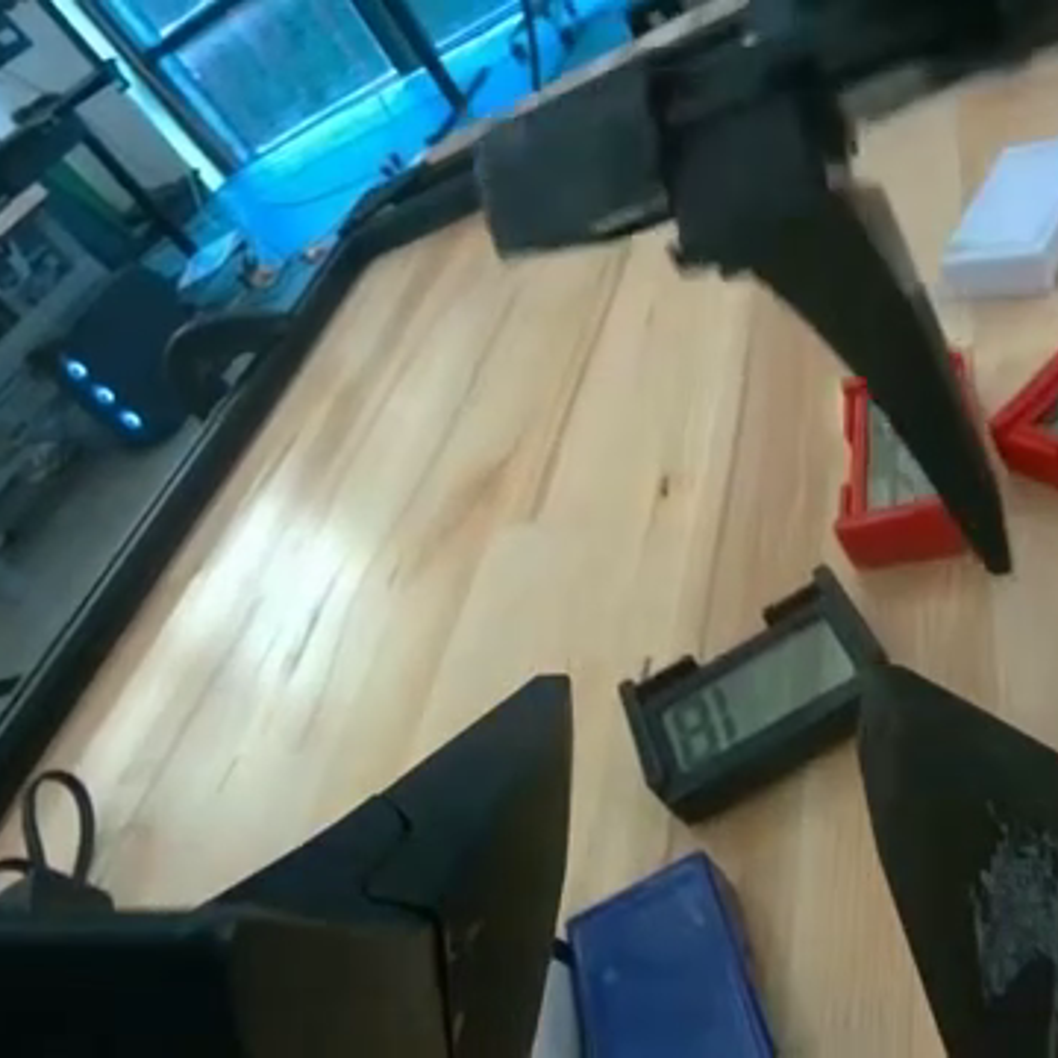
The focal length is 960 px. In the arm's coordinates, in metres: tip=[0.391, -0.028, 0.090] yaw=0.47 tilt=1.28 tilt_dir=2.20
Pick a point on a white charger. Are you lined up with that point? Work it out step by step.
White charger: pixel (1006, 248)
Spot straight below the gripper: (969, 1039)
Gap right in the picture ≈ 0.075 m
Gap up in the picture ≈ 0.204 m
Picture right, in the arm's axes = (cos(yaw), sin(yaw)) = (cos(0.47), sin(0.47)) = (0.892, 0.453)
Picture up, in the arm's axes = (-sin(yaw), cos(yaw)) = (-0.453, 0.892)
Move = gap right · picture right + gap up · picture up = 0.075 · (0.892, 0.453) + 0.204 · (-0.453, 0.892) = (-0.026, 0.216) m
New position = tip + move = (0.391, -0.028) + (-0.026, 0.216) = (0.365, 0.188) m
Length of the move = √((-0.026)² + 0.216²) = 0.218 m
Lined up (within 0.02 m)? 0.218 ≥ 0.02, so no
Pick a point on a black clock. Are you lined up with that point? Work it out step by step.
Black clock: pixel (733, 718)
Spot straight below the gripper: (969, 1039)
Gap right in the picture ≈ -0.032 m
Gap up in the picture ≈ 0.074 m
Picture right, in the arm's axes = (cos(yaw), sin(yaw)) = (cos(0.47), sin(0.47)) = (0.892, 0.453)
Picture up, in the arm's axes = (-sin(yaw), cos(yaw)) = (-0.453, 0.892)
Move = gap right · picture right + gap up · picture up = -0.032 · (0.892, 0.453) + 0.074 · (-0.453, 0.892) = (-0.062, 0.052) m
New position = tip + move = (0.391, -0.028) + (-0.062, 0.052) = (0.329, 0.024) m
Length of the move = √((-0.062)² + 0.052²) = 0.081 m
Lined up (within 0.02 m)? 0.081 ≥ 0.02, so no
